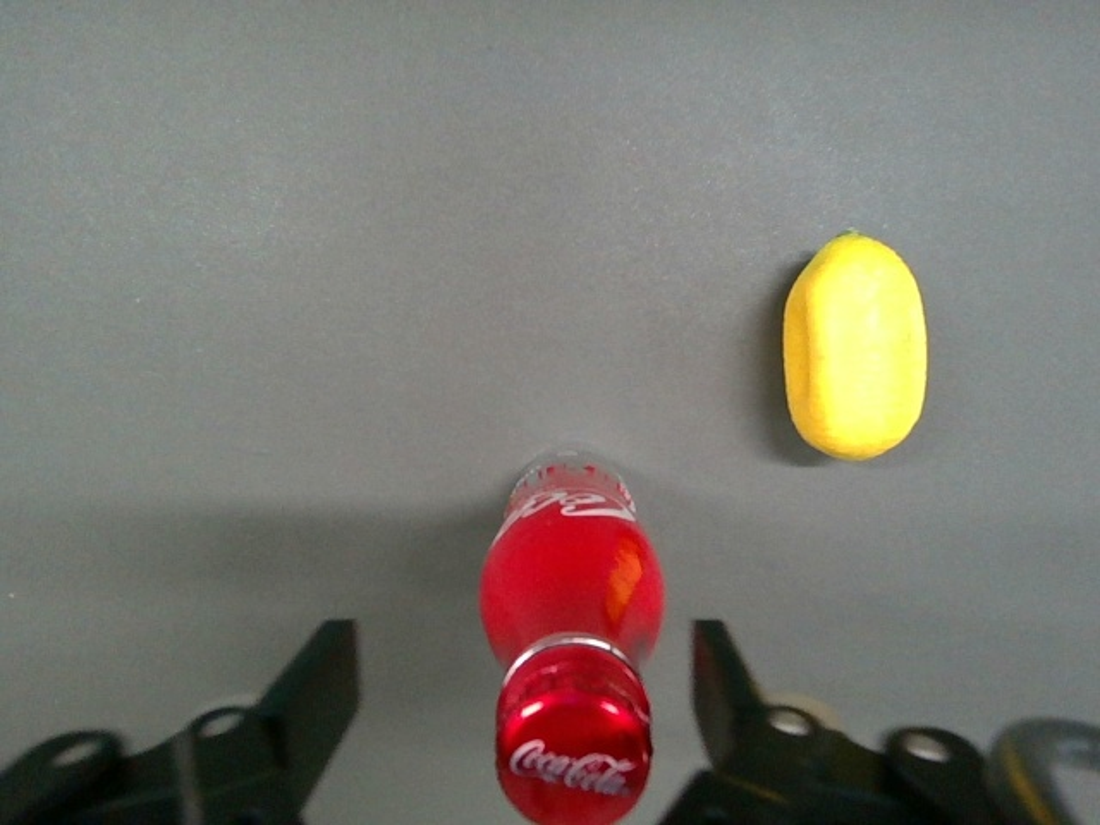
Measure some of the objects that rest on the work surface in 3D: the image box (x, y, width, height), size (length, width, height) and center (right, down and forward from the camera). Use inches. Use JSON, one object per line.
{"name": "yellow lemon", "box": [784, 232, 142, 229], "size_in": [3.4, 1.9, 1.7], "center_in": [4.7, -1.0, 10.5]}

